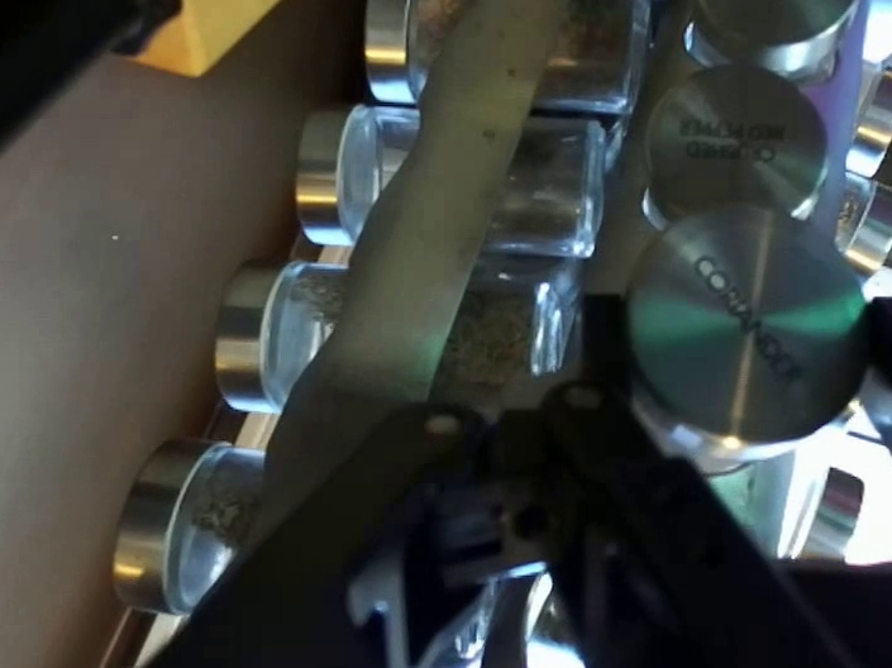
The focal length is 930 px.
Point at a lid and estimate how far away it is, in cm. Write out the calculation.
Location: (737, 147)
Opposite edges: (644, 144), (826, 140)
Size in the image = √((826 - 644)² + (144 - 140)²) = 182 px
True size ≈ 3.4 cm
Depth = focal length · true size / size in the image = 930 · 3.4 / 182 = 17.4 cm
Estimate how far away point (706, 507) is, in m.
0.10
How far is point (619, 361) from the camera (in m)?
0.14
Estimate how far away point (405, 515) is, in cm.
10.0
